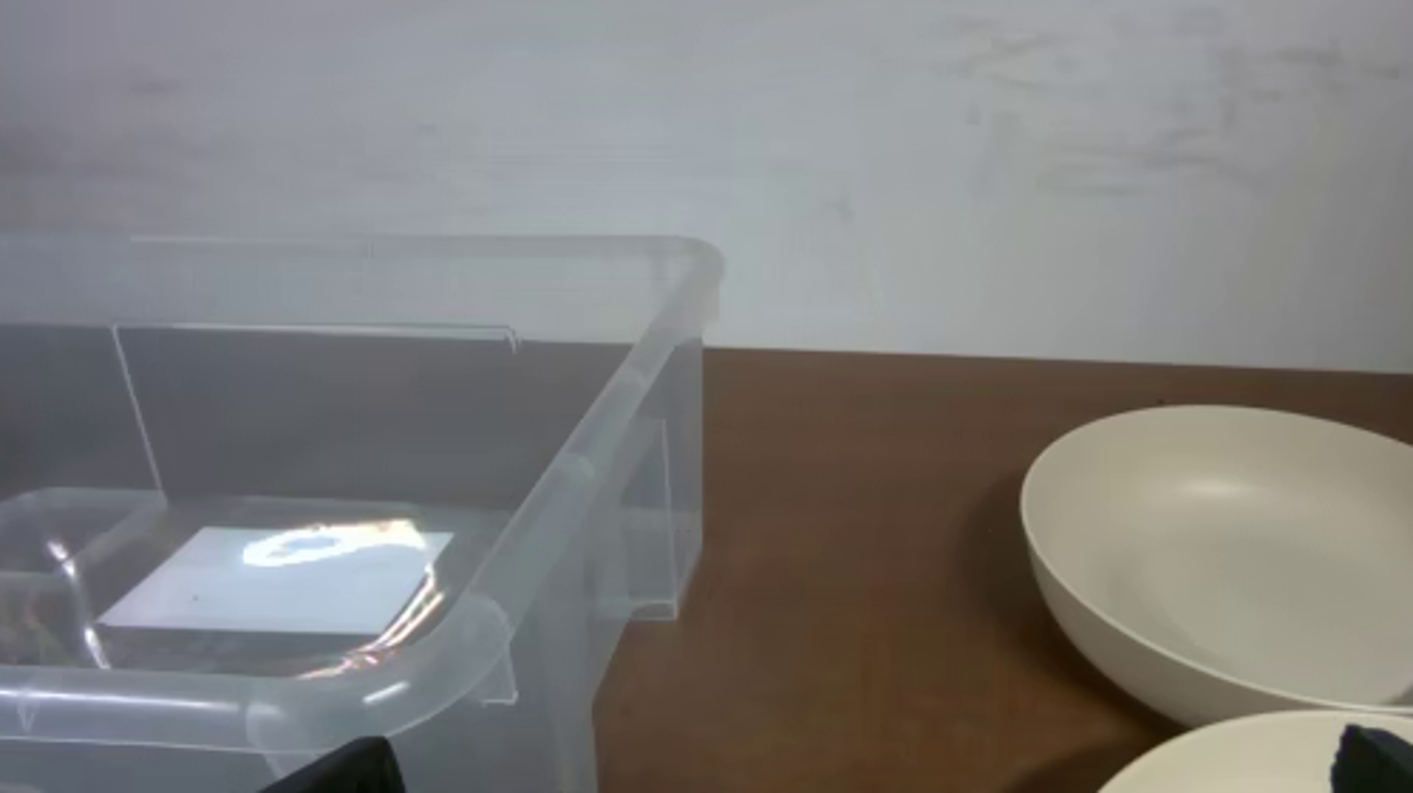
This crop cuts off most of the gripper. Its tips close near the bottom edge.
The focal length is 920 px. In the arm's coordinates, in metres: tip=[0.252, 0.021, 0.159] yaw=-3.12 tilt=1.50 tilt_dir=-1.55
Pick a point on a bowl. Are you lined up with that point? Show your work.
Bowl: pixel (1286, 567)
Spot straight below the gripper: below the picture
Gap right in the picture ≈ 0.195 m
Gap up in the picture ≈ 0.267 m
Picture right, in the arm's axes = (cos(yaw), sin(yaw)) = (cos(-3.12), sin(-3.12)) = (-1.000, -0.022)
Picture up, in the arm's axes = (-sin(yaw), cos(yaw)) = (0.022, -1.000)
Move = gap right × picture right + gap up × picture up = 0.195 × (-1.000, -0.022) + 0.267 × (0.022, -1.000) = (-0.189, -0.271) m
Target = tip + move = (0.252, 0.021) + (-0.189, -0.271) = (0.063, -0.250) m
Distance to move = √((-0.189)² + (-0.271)²) = 0.330 m
Lined up (within 0.02 m)? 0.330 ≥ 0.02, so no
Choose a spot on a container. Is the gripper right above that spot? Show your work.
Container: pixel (329, 482)
Spot straight below the gripper: below the picture
Gap right in the picture ≈ -0.257 m
Gap up in the picture ≈ 0.321 m
Picture right, in the arm's axes = (cos(yaw), sin(yaw)) = (cos(-3.12), sin(-3.12)) = (-1.000, -0.022)
Picture up, in the arm's axes = (-sin(yaw), cos(yaw)) = (0.022, -1.000)
Move = gap right × picture right + gap up × picture up = -0.257 × (-1.000, -0.022) + 0.321 × (0.022, -1.000) = (0.264, -0.315) m
Target = tip + move = (0.252, 0.021) + (0.264, -0.315) = (0.516, -0.294) m
Distance to move = √(0.264² + (-0.315)²) = 0.411 m
Lined up (within 0.02 m)? 0.411 ≥ 0.02, so no
